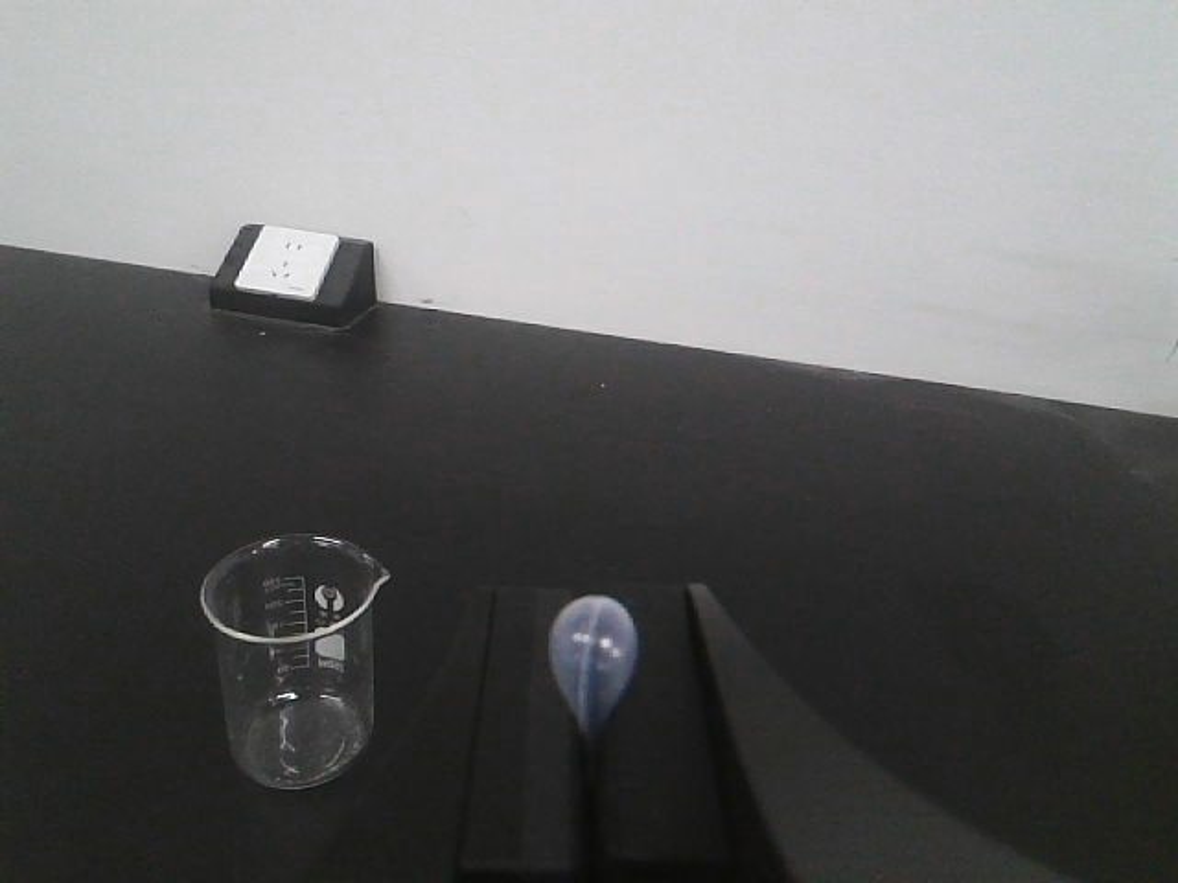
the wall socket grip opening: 9 centimeters.
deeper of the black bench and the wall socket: The wall socket.
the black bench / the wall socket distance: 59 centimeters.
